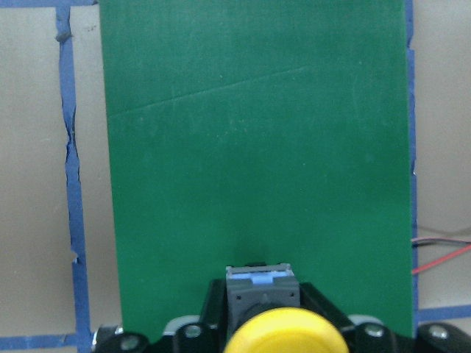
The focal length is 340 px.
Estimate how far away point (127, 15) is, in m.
0.162
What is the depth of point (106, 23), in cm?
16.2
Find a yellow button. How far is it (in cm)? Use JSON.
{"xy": [282, 330], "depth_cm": 10.7}
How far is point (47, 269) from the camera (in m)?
0.239
